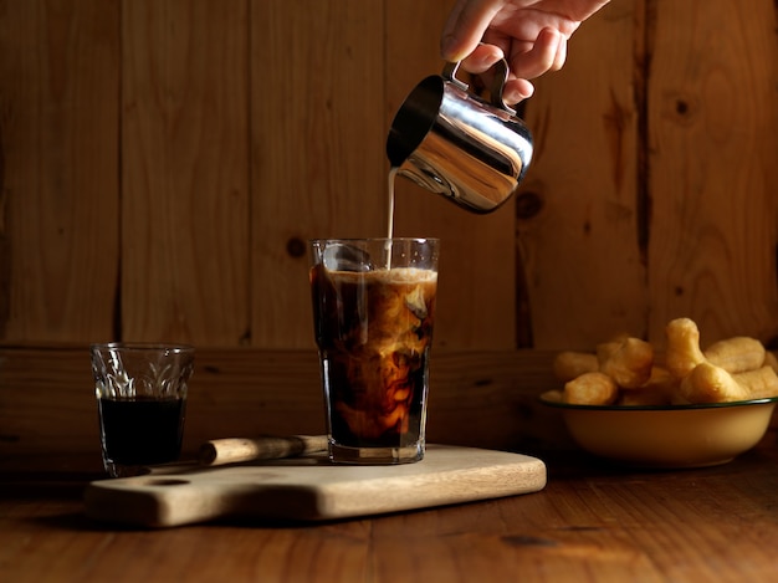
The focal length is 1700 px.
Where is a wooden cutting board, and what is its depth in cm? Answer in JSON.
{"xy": [312, 486], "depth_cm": 104.0}
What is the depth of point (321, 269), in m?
1.16
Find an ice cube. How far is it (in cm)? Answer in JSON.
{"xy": [346, 257], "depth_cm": 115.0}
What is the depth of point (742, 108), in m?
1.40
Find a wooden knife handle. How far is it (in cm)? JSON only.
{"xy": [259, 449], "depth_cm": 114.0}
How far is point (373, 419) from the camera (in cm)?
114.6
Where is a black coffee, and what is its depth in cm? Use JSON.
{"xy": [142, 430], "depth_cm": 116.8}
